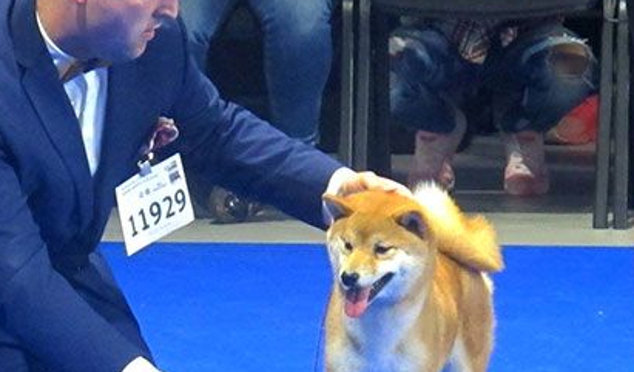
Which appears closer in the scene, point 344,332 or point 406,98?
point 344,332

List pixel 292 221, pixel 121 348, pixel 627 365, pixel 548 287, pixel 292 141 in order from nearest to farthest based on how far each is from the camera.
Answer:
pixel 121 348, pixel 292 141, pixel 627 365, pixel 548 287, pixel 292 221

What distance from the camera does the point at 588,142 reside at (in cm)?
1472

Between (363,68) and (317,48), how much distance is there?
0.28 meters

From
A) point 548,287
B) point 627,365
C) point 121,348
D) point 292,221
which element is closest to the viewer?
point 121,348

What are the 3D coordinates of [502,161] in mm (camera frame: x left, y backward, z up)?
(-691, -13855, 92)

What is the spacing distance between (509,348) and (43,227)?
98.6 inches

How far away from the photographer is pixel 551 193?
1233 cm

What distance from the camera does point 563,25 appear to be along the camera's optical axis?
12.0 meters

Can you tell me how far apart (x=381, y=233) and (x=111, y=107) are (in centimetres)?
50

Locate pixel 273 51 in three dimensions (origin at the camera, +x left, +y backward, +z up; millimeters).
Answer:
(129, -11094, 401)

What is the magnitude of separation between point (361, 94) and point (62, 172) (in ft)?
19.8

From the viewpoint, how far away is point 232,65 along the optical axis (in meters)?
12.9

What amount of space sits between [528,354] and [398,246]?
2516 millimetres

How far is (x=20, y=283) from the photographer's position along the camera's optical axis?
5006 mm

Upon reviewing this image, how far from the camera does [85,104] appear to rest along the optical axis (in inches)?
220

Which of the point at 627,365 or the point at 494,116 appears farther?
the point at 494,116

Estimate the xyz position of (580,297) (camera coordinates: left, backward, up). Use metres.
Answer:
(-0.64, -8.95, -0.27)

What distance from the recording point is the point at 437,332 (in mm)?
5579

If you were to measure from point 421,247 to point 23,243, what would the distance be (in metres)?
0.63

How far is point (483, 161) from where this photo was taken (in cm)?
1388

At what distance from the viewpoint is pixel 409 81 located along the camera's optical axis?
38.0ft

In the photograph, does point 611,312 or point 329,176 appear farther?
point 611,312
